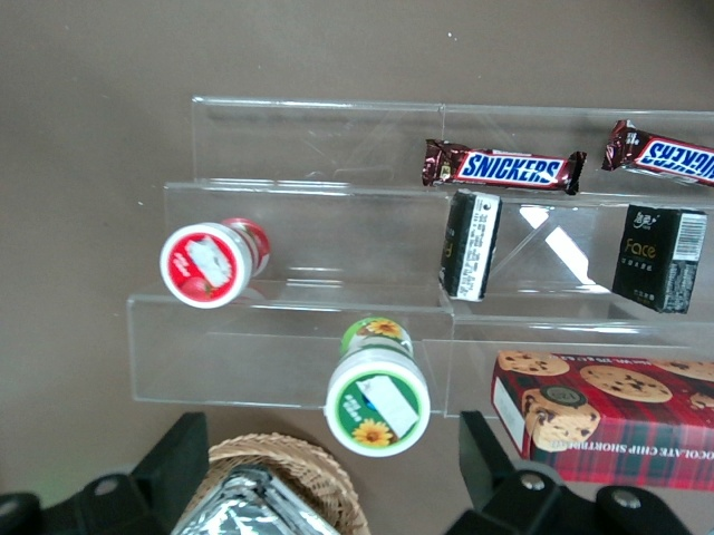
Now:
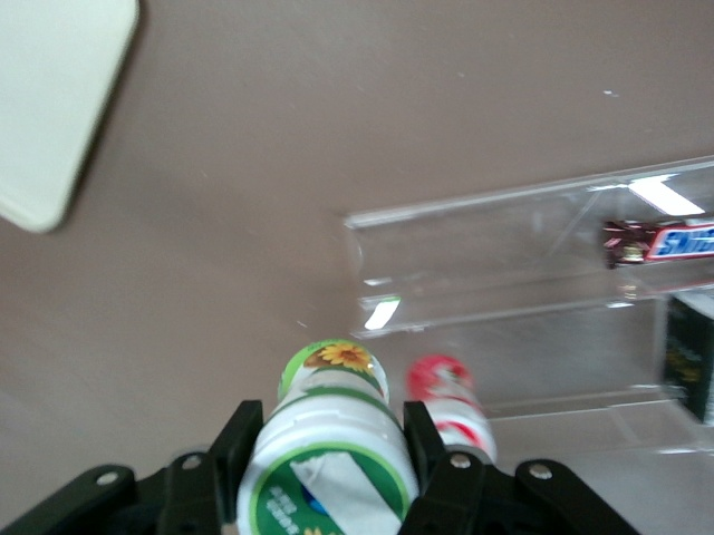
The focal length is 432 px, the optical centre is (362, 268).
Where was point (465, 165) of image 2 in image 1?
[317, 70]
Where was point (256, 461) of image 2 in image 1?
moved
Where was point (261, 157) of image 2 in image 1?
[125, 18]
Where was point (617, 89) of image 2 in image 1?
[457, 34]
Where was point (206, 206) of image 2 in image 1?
[59, 55]
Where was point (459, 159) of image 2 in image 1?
[312, 64]
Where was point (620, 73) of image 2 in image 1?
[461, 18]
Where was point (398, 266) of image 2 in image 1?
[240, 157]
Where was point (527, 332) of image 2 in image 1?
[351, 246]
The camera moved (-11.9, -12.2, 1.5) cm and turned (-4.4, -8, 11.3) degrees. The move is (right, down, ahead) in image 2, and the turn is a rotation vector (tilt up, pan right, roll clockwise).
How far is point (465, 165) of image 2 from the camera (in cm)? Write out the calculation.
Same point in image 1: (317, 70)
Lens distortion: small
With the camera's turn undone = (317, 70) rotated by (4.4, 8, -11.3) degrees = (334, 38)
Disparity in x = 334 - 465 = -131 px
Pixels from centre = 334 - 362 = -28 px
Depth = (focal length × move right - pixels from centre × move ahead) / disparity = (432 × (-11.9) - (-28) × 1.5) / (-131) = (-5140.8 - (-42)) / (-131) = -5098.8 / (-131) = 38.9 cm
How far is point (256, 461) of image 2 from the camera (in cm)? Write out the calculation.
Same point in image 1: it moved, so can't triangulate
Depth by eye ≈ 12.2 cm
